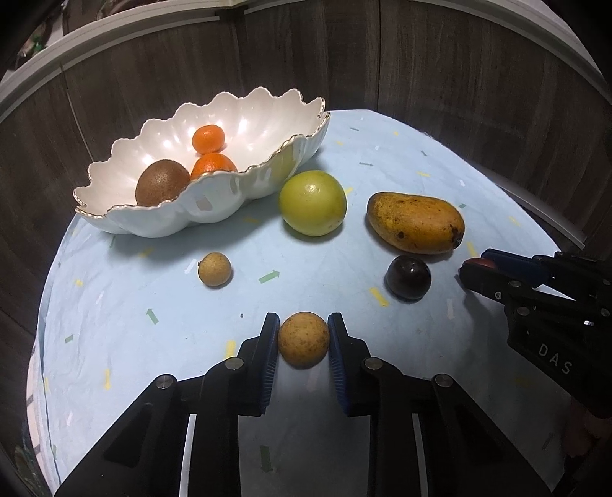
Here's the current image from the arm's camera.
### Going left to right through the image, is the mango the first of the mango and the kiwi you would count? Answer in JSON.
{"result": "no"}

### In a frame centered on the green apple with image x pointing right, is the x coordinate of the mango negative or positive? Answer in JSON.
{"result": "positive"}

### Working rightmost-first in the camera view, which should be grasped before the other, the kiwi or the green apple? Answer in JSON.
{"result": "the green apple"}

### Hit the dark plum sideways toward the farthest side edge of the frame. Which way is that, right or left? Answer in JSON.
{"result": "left"}

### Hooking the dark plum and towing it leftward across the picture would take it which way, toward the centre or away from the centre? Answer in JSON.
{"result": "toward the centre"}

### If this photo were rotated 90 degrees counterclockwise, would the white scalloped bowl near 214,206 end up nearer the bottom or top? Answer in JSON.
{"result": "bottom"}

